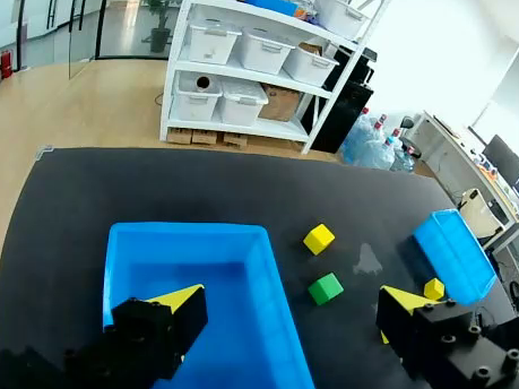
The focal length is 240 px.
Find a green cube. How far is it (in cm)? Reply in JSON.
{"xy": [327, 287], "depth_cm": 29.4}
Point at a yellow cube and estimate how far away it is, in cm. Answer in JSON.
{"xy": [319, 238], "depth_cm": 34.8}
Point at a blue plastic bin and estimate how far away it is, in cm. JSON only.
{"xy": [452, 249], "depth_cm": 40.6}
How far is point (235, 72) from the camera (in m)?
1.209
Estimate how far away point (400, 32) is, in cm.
174.5
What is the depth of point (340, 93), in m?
1.598
